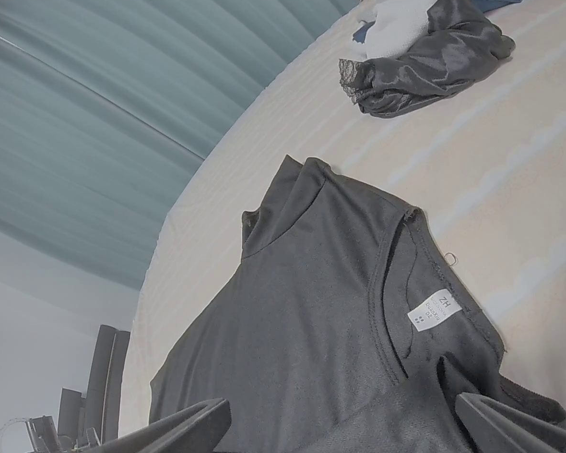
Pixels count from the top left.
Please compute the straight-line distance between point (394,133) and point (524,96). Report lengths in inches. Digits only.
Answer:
5.6
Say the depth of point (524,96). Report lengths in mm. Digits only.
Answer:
154
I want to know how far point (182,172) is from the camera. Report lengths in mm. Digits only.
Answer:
1679
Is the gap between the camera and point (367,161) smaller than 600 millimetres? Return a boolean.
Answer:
true
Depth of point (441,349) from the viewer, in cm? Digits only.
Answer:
11.7
